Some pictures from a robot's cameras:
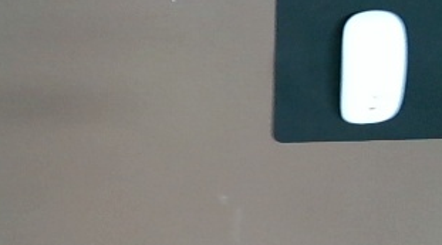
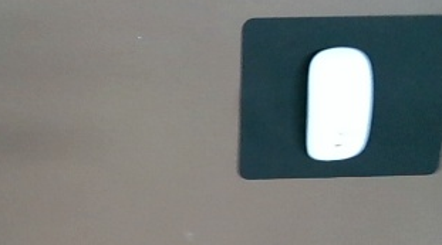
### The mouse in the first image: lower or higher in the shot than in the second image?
Higher.

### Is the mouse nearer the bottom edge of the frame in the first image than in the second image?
No.

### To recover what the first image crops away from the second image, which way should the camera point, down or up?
Up.

